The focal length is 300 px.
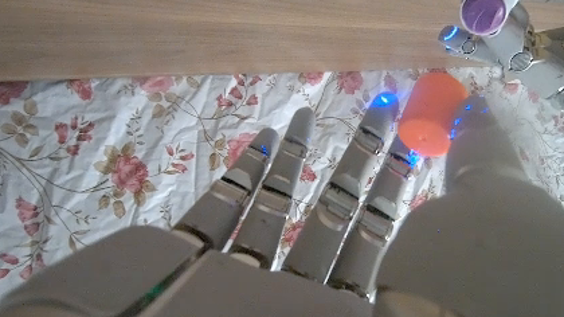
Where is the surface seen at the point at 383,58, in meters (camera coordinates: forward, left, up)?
(0.606, -0.206, 0.183)

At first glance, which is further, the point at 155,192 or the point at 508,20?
the point at 155,192

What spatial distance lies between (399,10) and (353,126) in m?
0.23

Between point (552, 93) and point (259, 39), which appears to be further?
point (259, 39)

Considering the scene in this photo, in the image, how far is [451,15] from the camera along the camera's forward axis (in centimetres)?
47.3

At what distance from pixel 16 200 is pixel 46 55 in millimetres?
213

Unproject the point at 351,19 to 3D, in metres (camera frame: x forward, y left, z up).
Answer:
(0.457, -0.105, 0.185)

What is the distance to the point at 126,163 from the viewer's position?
0.56 metres

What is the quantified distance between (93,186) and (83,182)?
0.044 ft

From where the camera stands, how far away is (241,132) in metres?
0.59

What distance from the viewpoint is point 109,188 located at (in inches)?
21.45

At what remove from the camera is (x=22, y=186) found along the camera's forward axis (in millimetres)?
529

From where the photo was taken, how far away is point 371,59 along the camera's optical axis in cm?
60.5

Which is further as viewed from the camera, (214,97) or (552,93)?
(214,97)

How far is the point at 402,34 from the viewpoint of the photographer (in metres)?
0.52

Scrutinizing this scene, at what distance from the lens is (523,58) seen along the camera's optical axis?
19.2 cm

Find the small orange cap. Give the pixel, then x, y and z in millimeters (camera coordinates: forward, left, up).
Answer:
[431,113], at (116, -61, 17)

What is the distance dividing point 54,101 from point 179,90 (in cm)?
17.9
